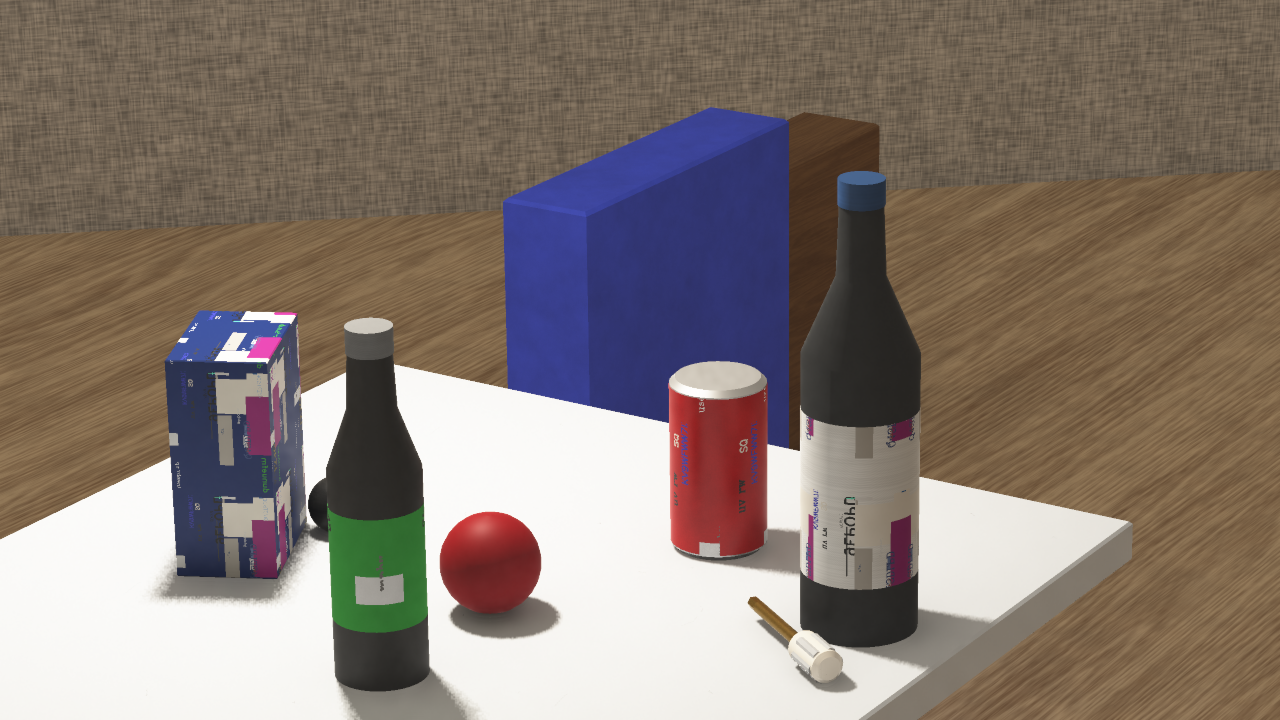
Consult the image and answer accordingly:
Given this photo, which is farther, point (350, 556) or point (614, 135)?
point (614, 135)

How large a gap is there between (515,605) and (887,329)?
0.312 metres

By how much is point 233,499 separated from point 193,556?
0.051 meters

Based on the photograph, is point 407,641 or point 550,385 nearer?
point 407,641

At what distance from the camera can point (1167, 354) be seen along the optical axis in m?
5.336

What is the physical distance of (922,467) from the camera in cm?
493.6

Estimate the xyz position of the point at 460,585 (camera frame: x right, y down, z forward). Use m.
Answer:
(-0.116, 0.146, 2.442)

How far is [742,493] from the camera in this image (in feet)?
8.316

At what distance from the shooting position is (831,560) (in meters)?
2.398

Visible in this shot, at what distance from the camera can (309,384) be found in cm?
526.7

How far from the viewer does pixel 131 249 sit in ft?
19.210

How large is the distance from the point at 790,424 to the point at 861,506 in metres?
2.568

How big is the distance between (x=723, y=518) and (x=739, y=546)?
24mm

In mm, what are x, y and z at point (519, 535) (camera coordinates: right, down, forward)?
(-78, 113, 2447)

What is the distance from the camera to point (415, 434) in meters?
2.786

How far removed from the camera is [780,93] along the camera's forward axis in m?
6.017

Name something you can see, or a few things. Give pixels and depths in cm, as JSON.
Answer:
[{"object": "can", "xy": [718, 460], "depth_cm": 252.3}, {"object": "box", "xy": [236, 444], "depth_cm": 250.1}]

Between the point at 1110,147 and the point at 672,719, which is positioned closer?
the point at 672,719
